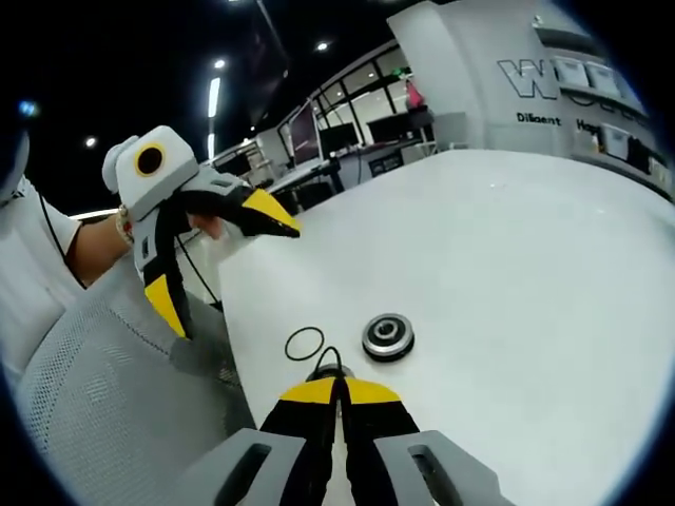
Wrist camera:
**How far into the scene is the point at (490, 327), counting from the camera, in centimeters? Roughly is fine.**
16 centimeters or so.

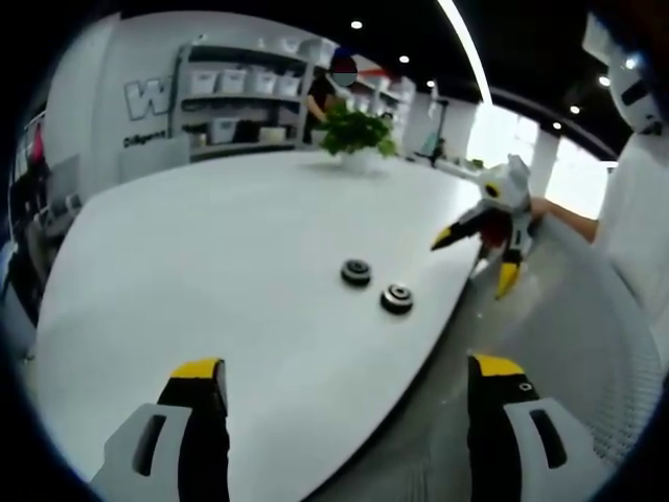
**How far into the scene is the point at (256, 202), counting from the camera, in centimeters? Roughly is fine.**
50 centimeters or so.

